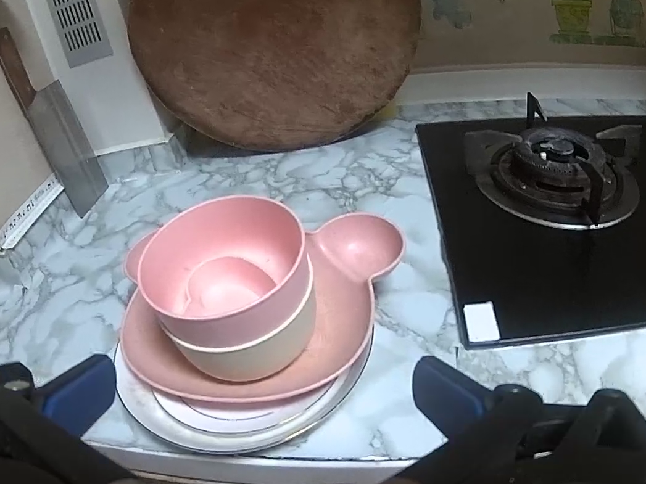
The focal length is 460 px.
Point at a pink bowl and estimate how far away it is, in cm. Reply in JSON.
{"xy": [223, 273], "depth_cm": 33.1}
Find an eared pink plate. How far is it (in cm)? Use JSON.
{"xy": [346, 270], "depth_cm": 36.0}
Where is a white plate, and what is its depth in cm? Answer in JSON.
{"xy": [134, 393], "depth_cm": 32.5}
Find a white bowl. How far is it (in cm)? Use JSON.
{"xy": [257, 359], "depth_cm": 28.8}
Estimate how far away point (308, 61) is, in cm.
56.0
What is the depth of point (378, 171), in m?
0.555
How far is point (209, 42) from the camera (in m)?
0.548
